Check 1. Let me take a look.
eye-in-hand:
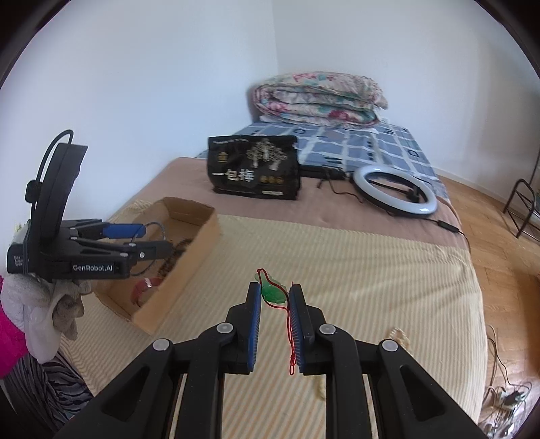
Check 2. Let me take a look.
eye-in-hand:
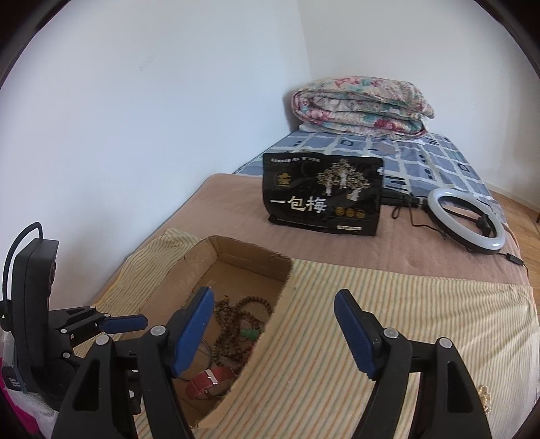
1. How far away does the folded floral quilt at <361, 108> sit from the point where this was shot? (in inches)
About 32 inches.
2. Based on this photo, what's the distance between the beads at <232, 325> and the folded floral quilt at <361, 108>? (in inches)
About 42 inches.
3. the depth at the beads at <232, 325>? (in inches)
About 11 inches.
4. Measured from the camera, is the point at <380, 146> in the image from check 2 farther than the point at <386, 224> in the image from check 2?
Yes.
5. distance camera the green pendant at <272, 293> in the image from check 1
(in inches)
About 5 inches.
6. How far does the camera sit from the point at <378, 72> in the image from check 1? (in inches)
About 39 inches.
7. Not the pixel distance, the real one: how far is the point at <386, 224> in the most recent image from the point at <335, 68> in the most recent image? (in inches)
About 52 inches.
